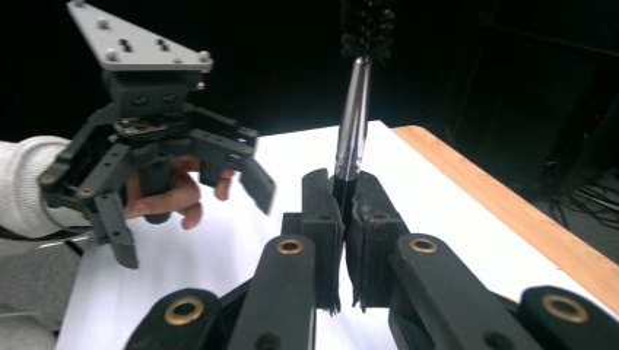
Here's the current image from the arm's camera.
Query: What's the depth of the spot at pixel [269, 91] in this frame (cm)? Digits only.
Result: 104.8
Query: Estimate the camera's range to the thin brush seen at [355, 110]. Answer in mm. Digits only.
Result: 78
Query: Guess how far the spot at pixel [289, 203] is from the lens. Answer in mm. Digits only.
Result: 436
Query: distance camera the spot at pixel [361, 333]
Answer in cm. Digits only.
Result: 28.9
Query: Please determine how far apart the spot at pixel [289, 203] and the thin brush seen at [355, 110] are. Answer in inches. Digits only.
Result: 14.4
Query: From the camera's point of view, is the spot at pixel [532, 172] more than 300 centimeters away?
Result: No
